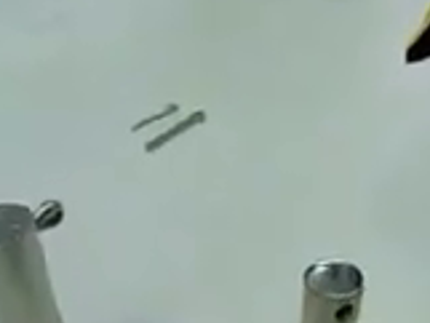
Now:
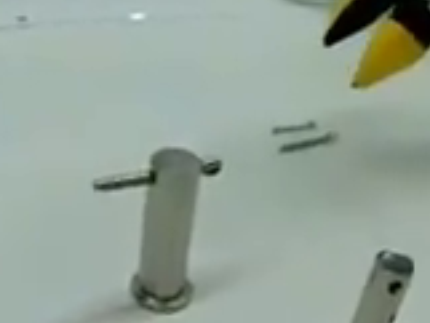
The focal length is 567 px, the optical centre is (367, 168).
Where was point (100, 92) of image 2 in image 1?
out of view
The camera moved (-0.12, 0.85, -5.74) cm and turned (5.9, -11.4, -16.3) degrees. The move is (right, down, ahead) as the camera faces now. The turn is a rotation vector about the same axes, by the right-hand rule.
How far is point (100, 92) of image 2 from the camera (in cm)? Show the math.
In image 1: out of view, so can't triangulate
Estimated depth ≈ 36.4 cm
